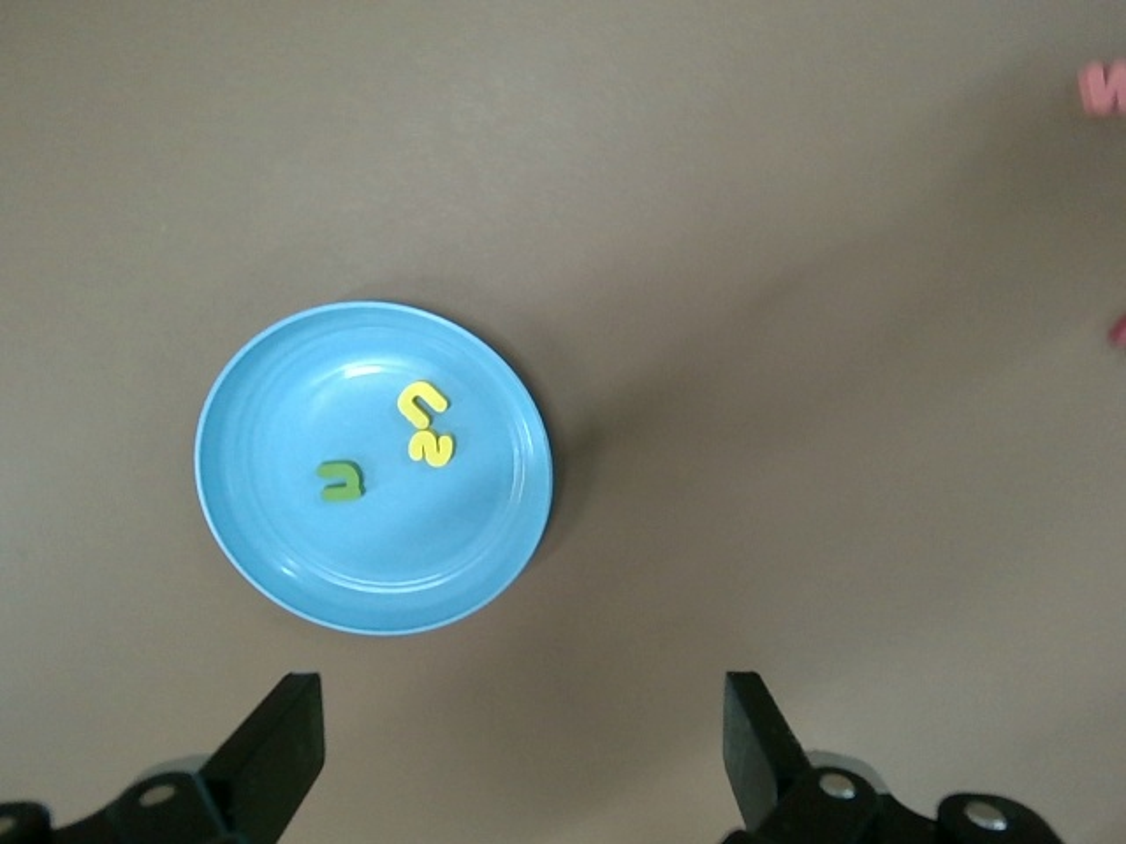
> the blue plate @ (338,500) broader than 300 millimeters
no
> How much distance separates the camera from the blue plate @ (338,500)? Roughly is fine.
Depth: 16 inches.
